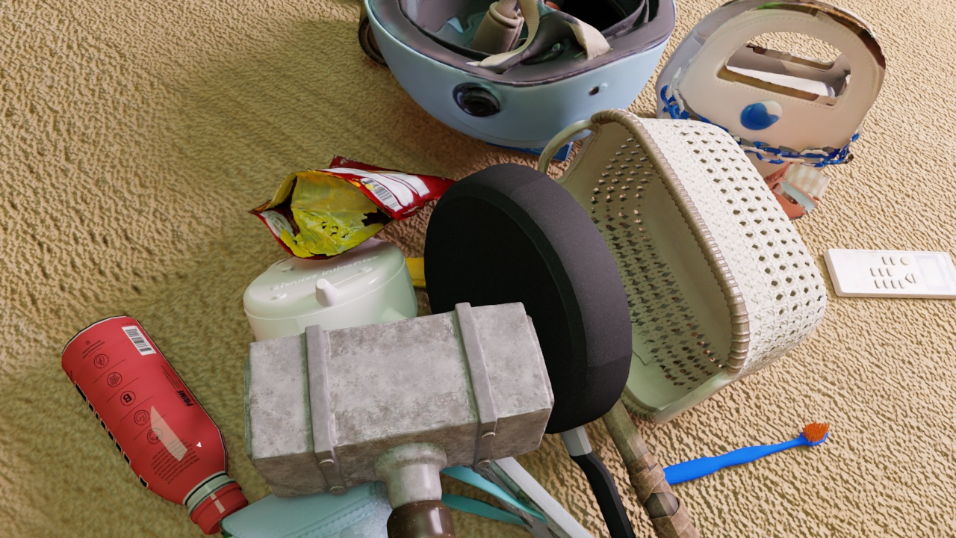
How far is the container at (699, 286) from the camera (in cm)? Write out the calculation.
Opposite edges: (602, 110), (737, 380)
Real size ≈ 25.1 cm
Size in pixels = sqrt((737 - 602)^2 + (380 - 110)^2) = 302 px
Focal length ≈ 690 px
Depth = focal length * real size / size in pixels = 690 * 25.1 / 302 = 57.3 cm
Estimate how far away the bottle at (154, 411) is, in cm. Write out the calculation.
Opposite edges: (83, 329), (225, 517)
Real size ≈ 17.4 cm
Size in pixels = sqrt((225 - 83)^2 + (517 - 329)^2) = 236 px
Depth = focal length * real size / size in pixels = 690 * 17.4 / 236 = 50.9 cm
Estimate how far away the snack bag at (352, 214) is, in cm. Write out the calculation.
Opposite edges: (251, 213), (454, 181)
Real size ≈ 17.3 cm
Size in pixels = sqrt((454 - 251)^2 + (213 - 181)^2) = 206 px
Depth = focal length * real size / size in pixels = 690 * 17.3 / 206 = 57.9 cm
